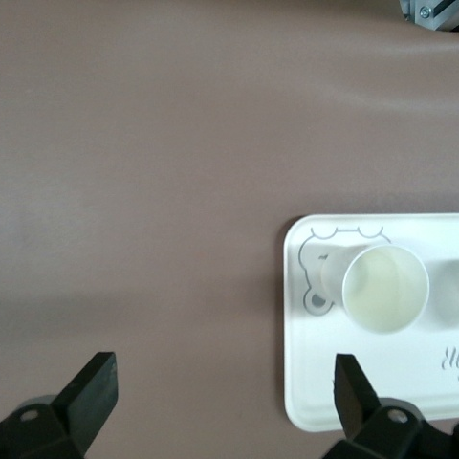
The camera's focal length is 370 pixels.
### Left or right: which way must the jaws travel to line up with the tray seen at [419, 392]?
right

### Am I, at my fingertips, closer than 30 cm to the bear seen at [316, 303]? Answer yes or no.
Yes.

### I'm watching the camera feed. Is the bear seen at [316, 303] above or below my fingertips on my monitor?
Above.

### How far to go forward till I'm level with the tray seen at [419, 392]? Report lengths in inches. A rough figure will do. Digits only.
9

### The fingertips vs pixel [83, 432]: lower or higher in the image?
Higher.

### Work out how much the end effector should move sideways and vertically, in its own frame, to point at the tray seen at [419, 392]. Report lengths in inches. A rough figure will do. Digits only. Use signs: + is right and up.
[8, -5]

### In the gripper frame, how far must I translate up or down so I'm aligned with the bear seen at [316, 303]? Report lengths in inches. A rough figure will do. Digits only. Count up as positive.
-1

